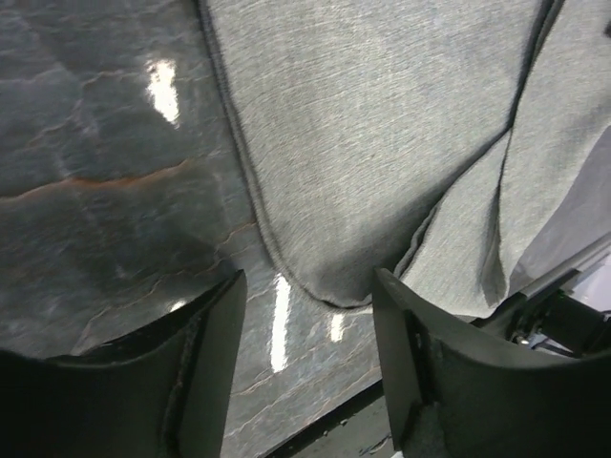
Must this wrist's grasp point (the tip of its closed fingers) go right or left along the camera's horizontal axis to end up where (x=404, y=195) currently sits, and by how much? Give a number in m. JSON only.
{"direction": "right", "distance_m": 0.050}

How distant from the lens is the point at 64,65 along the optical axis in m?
0.089

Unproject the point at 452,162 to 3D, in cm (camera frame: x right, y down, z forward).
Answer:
(8.0, -3.9, 21.1)

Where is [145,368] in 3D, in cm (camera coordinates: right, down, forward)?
(-2.8, 2.3, 6.2)

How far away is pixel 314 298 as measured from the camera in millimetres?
190

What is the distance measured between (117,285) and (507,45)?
0.215 m

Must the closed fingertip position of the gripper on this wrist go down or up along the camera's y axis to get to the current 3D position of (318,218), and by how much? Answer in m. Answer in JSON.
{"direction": "up", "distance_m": 0.024}

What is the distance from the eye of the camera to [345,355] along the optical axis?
23.4 centimetres

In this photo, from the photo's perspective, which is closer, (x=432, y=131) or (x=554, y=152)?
(x=432, y=131)

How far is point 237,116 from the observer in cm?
12.2

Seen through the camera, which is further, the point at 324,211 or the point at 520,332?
the point at 520,332

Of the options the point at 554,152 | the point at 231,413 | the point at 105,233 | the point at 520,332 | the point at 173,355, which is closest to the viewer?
the point at 173,355

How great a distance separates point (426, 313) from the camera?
0.096 metres

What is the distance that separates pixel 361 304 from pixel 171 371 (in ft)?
0.514

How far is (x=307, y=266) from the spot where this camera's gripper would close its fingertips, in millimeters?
27

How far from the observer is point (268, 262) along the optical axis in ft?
0.522

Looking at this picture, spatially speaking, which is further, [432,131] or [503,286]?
[503,286]

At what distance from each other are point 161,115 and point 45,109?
28mm

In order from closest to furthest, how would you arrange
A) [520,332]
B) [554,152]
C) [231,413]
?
[231,413] → [554,152] → [520,332]

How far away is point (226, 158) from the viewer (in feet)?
0.414

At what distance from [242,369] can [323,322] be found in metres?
0.049

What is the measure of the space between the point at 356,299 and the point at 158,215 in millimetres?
128

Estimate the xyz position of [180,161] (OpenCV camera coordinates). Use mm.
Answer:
(-41, -22, 117)

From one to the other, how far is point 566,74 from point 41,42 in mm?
277

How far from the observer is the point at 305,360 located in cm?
20.8

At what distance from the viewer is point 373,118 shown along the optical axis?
0.158m

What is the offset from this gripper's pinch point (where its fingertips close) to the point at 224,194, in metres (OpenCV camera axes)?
(-0.029, -0.031, -0.018)
